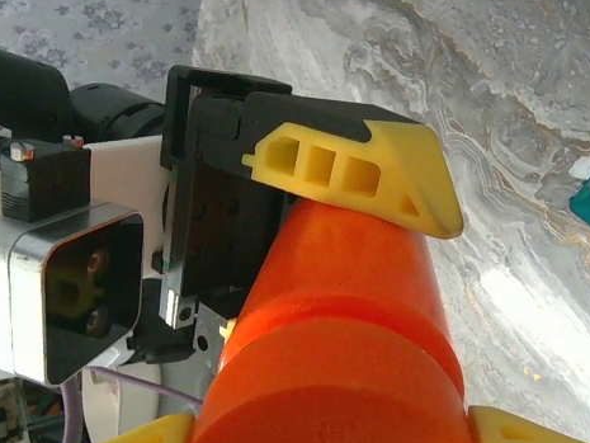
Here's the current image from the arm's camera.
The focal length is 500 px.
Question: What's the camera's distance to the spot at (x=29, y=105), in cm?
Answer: The depth is 20.8 cm.

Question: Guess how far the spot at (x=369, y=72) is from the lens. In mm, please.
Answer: 396 mm, roughly.

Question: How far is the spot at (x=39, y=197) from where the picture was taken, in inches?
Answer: Maybe 5.0 in.

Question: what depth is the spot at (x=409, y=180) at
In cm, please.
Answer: Roughly 13.4 cm from the viewpoint.

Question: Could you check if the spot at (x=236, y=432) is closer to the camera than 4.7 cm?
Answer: no

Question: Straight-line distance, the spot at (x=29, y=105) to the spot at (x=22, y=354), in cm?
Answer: It comes to 12.1 cm.

